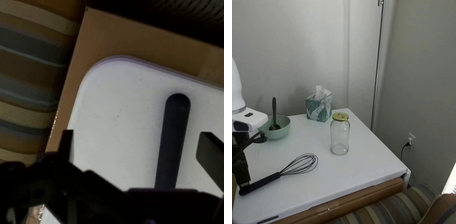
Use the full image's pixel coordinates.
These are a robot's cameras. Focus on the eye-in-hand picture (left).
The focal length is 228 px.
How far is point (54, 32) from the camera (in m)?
0.30
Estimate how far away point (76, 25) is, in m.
0.30
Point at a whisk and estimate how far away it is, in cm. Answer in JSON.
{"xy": [172, 141], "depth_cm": 23.9}
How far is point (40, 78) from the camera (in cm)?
32.3
